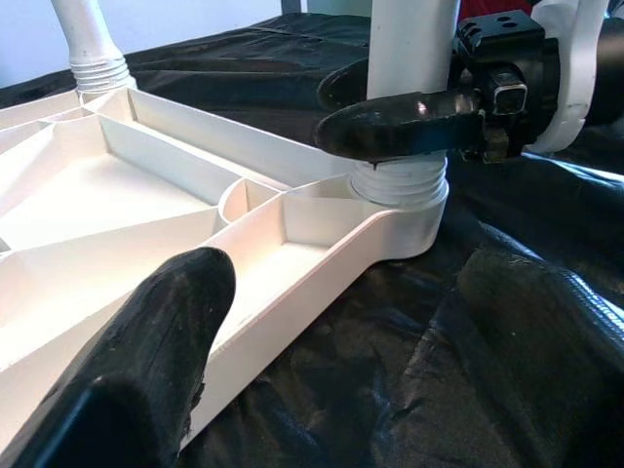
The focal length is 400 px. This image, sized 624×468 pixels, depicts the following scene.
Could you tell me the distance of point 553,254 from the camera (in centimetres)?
20.6

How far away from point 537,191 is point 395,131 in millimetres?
135

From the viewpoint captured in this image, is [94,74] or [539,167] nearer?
[539,167]

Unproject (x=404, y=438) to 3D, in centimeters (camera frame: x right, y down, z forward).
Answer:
(3.0, 7.0, 13.5)

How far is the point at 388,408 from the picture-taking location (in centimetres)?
14.4

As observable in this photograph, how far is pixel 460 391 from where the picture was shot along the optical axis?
14.6 cm

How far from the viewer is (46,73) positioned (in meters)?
0.498

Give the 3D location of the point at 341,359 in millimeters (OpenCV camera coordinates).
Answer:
(10, 51, 163)

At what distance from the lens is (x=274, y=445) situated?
0.448 ft

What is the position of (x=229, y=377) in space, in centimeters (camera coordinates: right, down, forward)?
(-3.1, 5.1, 14.0)

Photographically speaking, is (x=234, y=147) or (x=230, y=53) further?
(x=230, y=53)

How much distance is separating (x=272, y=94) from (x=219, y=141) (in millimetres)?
131

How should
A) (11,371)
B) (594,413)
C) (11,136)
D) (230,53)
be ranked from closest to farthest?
(594,413) < (11,371) < (11,136) < (230,53)

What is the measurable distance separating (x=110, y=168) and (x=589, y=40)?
0.282 m

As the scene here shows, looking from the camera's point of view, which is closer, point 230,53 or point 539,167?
point 539,167

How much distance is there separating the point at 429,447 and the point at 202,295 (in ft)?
0.326

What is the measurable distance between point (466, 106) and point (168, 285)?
140 mm

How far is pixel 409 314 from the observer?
178mm

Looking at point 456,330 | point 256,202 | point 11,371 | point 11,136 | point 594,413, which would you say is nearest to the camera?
point 594,413

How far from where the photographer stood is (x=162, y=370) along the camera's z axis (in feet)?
0.207

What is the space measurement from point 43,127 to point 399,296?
28.3 cm

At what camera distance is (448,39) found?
6.53 inches

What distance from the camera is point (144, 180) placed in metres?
0.265
